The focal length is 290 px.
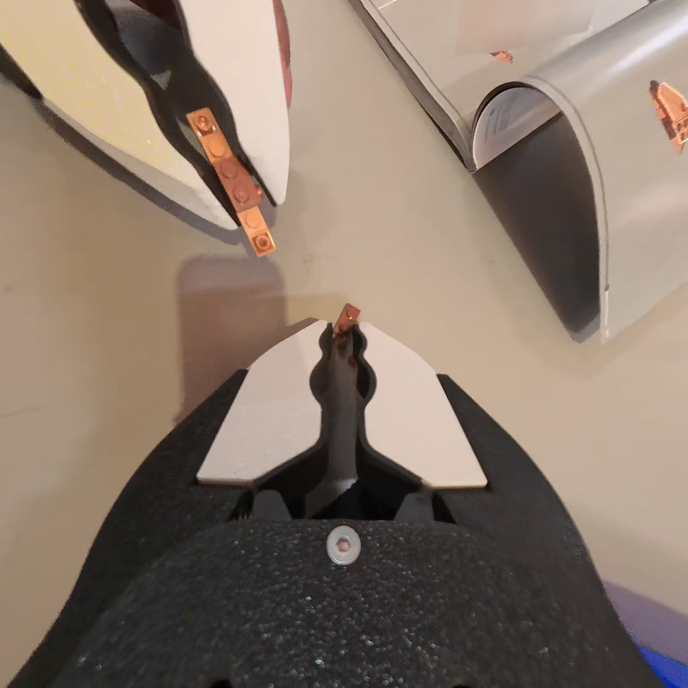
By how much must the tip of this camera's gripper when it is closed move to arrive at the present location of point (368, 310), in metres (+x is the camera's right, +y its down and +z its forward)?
(0.014, -0.009, 0.008)

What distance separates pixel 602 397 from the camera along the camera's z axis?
0.17 metres

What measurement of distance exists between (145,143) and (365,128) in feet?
0.39

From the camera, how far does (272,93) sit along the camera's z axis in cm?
8.7

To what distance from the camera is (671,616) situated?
6.67 inches

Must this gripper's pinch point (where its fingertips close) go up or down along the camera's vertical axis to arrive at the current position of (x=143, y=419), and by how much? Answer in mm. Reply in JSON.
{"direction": "down", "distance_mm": 42}

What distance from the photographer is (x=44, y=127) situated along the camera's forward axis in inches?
5.17

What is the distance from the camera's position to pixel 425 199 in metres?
0.16

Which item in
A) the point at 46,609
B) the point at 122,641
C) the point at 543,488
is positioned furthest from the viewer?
the point at 46,609

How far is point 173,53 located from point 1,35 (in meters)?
0.10

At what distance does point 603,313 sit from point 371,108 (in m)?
0.17

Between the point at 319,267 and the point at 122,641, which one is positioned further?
the point at 319,267

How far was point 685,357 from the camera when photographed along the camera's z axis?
18.6 centimetres

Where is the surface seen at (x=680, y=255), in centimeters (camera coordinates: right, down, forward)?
(18.5, -4.9, 15.9)

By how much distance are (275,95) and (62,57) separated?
0.05 m

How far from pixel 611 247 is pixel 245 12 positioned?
167 millimetres

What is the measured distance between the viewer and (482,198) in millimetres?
169

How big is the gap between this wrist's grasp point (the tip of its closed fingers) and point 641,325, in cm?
19.2

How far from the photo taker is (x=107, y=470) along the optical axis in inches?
4.96

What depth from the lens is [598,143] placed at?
120 mm

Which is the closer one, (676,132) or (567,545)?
(567,545)

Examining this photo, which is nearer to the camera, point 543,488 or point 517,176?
point 543,488

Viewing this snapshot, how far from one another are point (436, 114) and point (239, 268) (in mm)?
140

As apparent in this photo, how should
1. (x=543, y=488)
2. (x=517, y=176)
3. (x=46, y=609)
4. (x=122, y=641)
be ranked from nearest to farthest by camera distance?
(x=122, y=641), (x=543, y=488), (x=46, y=609), (x=517, y=176)

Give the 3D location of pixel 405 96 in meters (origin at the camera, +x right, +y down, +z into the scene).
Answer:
(0.035, -0.142, 0.165)

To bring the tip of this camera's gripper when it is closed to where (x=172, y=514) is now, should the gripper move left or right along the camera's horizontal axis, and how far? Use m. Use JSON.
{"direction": "left", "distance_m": 0.033}

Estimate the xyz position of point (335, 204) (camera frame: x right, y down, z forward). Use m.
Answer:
(-0.004, -0.074, 0.154)
